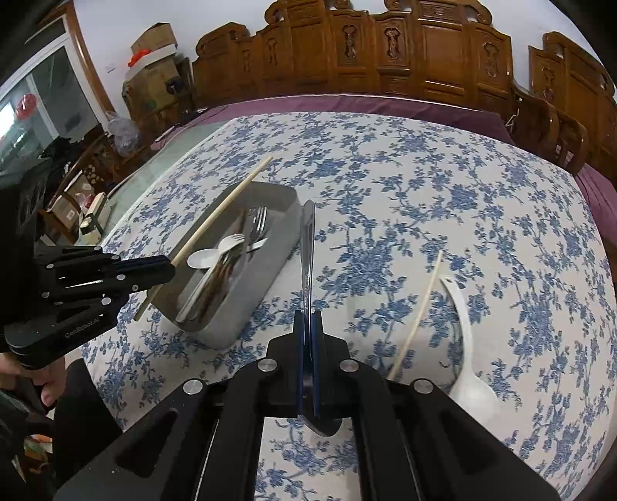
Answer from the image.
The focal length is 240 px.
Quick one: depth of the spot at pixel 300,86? Estimated at 108.9cm.
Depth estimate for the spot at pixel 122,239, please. About 41.9cm from the camera.
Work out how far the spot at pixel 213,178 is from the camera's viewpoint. Estimated at 45.6cm.
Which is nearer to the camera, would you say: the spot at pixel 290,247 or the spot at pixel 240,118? The closer one is the spot at pixel 290,247.
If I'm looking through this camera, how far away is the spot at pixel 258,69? That's 111.3cm.
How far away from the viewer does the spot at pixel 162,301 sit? About 25.2cm.
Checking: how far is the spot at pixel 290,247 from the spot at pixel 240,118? approx 63.6cm
